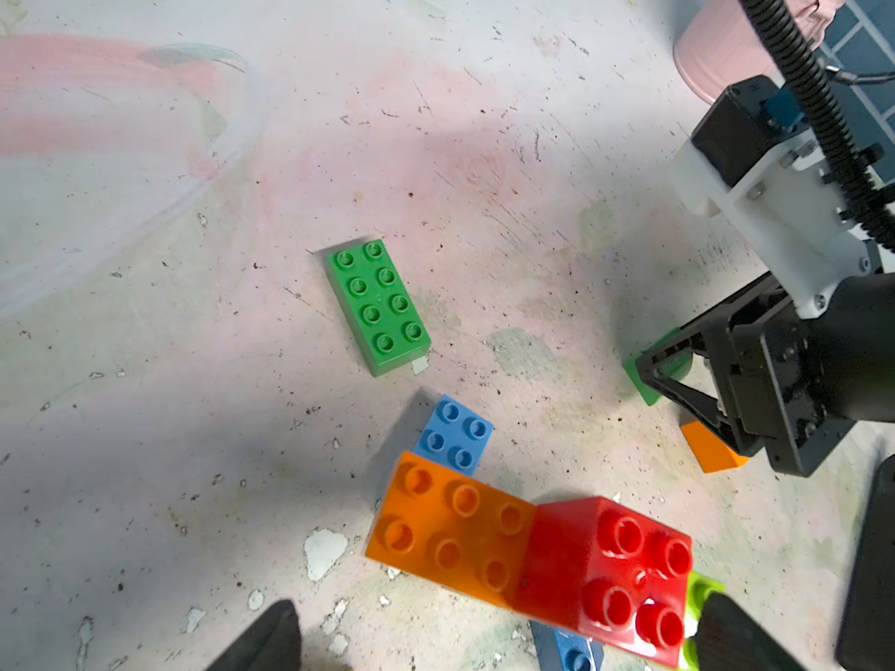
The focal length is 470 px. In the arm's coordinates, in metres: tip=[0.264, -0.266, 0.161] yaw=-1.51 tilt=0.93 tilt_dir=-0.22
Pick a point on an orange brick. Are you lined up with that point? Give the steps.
Orange brick: pixel (452, 528)
Spot straight below the gripper: (438, 588)
Gap right in the picture ≈ 0.004 m
Gap up in the picture ≈ 0.016 m
Picture right, in the arm's axes = (cos(yaw), sin(yaw)) = (cos(-1.51), sin(-1.51)) = (0.061, -0.998)
Picture up, in the arm's axes = (-sin(yaw), cos(yaw)) = (0.998, 0.061)
Move = gap right × picture right + gap up × picture up = 0.004 × (0.061, -0.998) + 0.016 × (0.998, 0.061) = (0.016, -0.003) m
New position = tip + move = (0.264, -0.266) + (0.016, -0.003) = (0.280, -0.269) m
Length of the move = √(0.016² + (-0.003)²) = 0.016 m
Lined up (within 0.02 m)? 0.016 < 0.02, so yes
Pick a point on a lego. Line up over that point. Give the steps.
Lego: pixel (372, 297)
Spot straight below the gripper: (438, 588)
Gap right in the picture ≈ -0.023 m
Gap up in the picture ≈ 0.125 m
Picture right, in the arm's axes = (cos(yaw), sin(yaw)) = (cos(-1.51), sin(-1.51)) = (0.061, -0.998)
Picture up, in the arm's axes = (-sin(yaw), cos(yaw)) = (0.998, 0.061)
Move = gap right × picture right + gap up × picture up = -0.023 × (0.061, -0.998) + 0.125 × (0.998, 0.061) = (0.123, 0.031) m
New position = tip + move = (0.264, -0.266) + (0.123, 0.031) = (0.387, -0.235) m
Length of the move = √(0.123² + 0.031²) = 0.127 m
Lined up already (within 0.02 m)? 0.127 ≥ 0.02, so no
